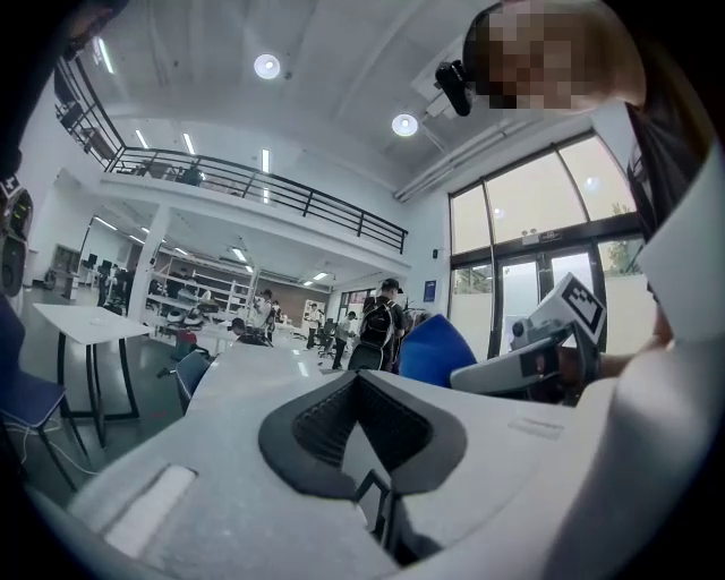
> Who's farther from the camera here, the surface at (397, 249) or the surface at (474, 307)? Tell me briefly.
The surface at (397, 249) lies farther out.
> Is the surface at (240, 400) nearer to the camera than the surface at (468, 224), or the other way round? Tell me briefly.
That would be the surface at (240, 400).
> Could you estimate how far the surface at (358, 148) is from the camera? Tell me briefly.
That's 4.03 m.
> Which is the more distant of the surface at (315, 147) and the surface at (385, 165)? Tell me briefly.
The surface at (385, 165) is more distant.
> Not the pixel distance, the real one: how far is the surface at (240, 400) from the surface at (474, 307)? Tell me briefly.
They're about 3.61 m apart.
